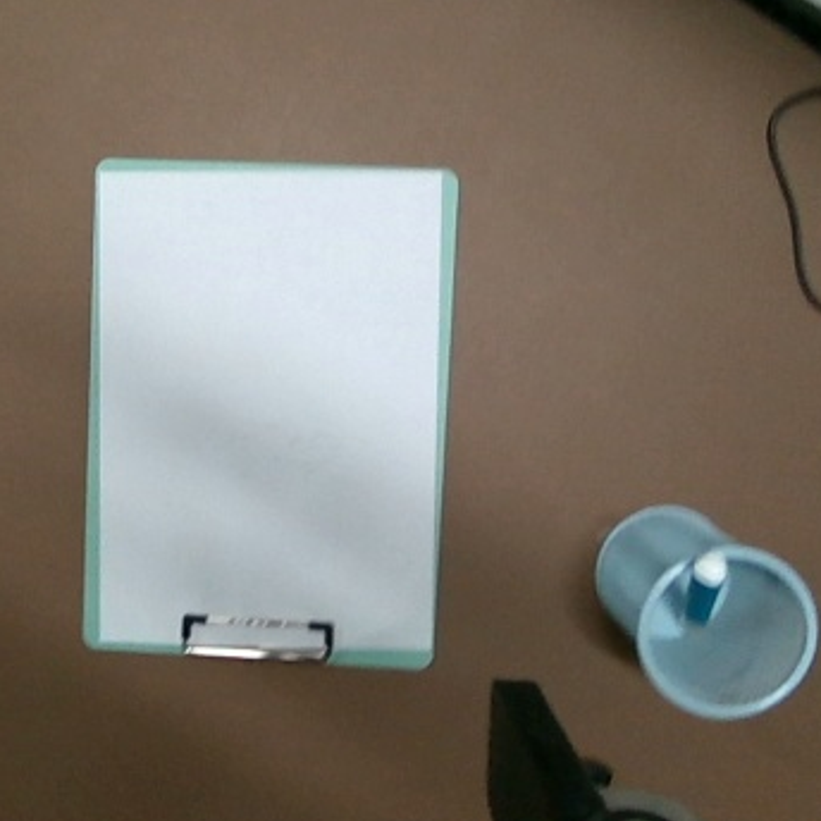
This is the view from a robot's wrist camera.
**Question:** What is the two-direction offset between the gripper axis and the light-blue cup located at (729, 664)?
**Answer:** right 25.9 centimetres; down 14.6 centimetres

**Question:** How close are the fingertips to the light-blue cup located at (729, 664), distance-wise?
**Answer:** 44.3 centimetres

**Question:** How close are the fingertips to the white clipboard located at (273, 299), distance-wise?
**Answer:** 41.8 centimetres

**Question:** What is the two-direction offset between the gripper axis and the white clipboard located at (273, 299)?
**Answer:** right 0.6 centimetres; up 5.2 centimetres

